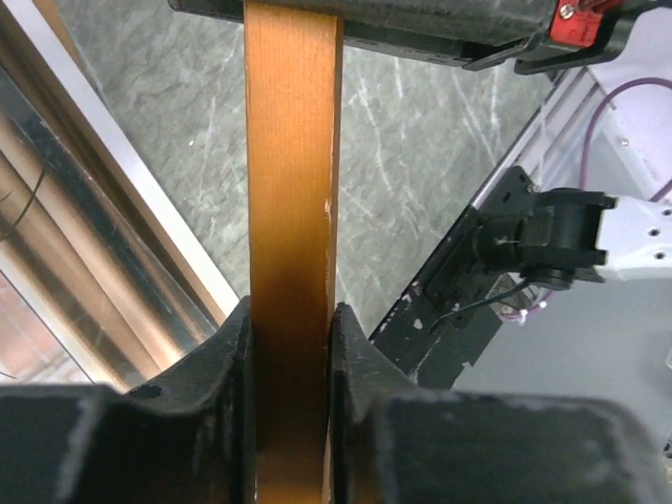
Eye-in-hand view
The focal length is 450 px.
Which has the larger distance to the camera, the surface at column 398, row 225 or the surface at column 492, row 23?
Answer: the surface at column 398, row 225
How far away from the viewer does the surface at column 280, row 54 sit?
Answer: 3.9 in
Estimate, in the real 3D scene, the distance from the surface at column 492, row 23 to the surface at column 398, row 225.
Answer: 15.7 in
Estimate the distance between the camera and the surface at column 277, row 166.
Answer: 4.2 in
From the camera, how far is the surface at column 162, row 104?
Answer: 14.8 in
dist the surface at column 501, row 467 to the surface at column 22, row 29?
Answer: 16.7 in
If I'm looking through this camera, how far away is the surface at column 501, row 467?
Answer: 1.2 in
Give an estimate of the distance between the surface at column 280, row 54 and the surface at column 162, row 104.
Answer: 12.5 in
